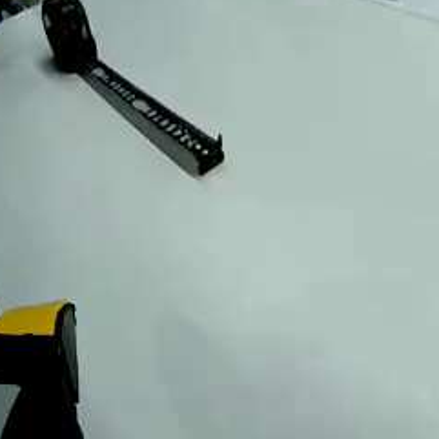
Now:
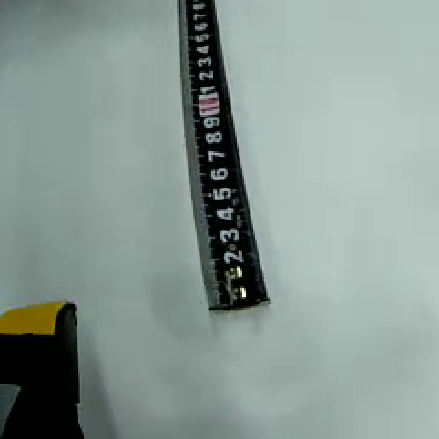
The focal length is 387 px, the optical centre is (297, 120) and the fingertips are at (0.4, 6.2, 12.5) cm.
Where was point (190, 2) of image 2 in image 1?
[104, 82]
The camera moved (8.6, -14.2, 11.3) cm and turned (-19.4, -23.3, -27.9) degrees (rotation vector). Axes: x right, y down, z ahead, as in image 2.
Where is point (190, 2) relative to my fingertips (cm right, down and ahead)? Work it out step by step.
Match in image 1: (104, 82)
Lens distortion: too large to triangulate
Depth ≈ 22.7 cm
Right of the camera ≈ -6.7 cm
Down from the camera ≈ -7.4 cm
Offset = (right, down, depth) − fingertips = (-6.7, -7.4, 22.7) − (0.4, 6.2, 12.5) = (-7.1, -13.6, 10.2) cm
Would the fingertips close on that exact spot? no
